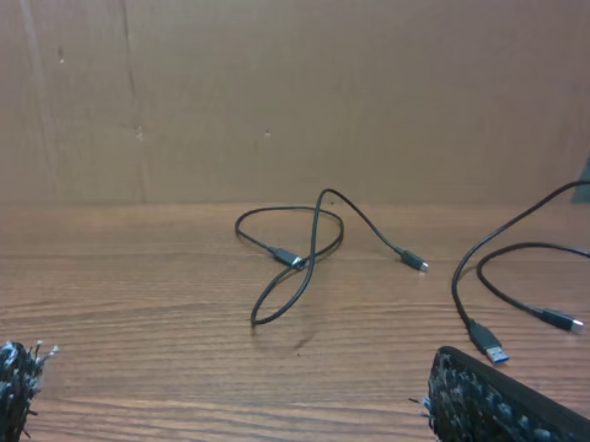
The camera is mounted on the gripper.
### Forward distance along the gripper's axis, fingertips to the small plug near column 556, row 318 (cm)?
~22.7 centimetres

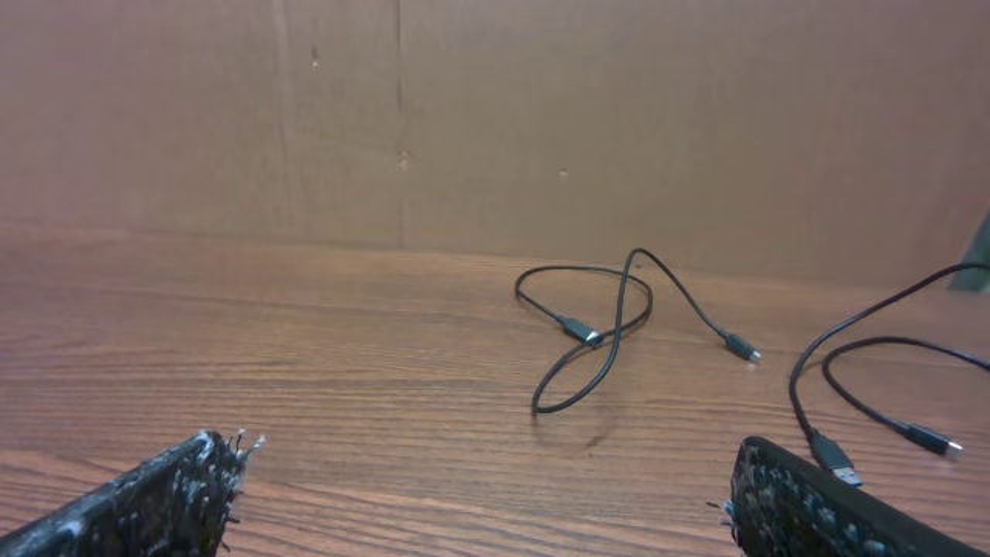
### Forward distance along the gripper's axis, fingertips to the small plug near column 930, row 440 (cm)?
~20.6 centimetres

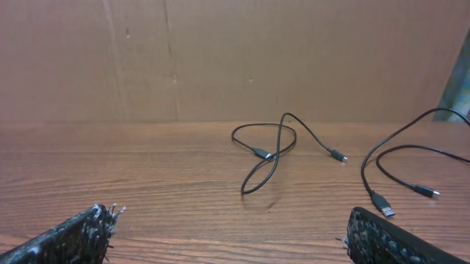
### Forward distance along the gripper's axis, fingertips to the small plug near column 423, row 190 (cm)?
~22.7 centimetres

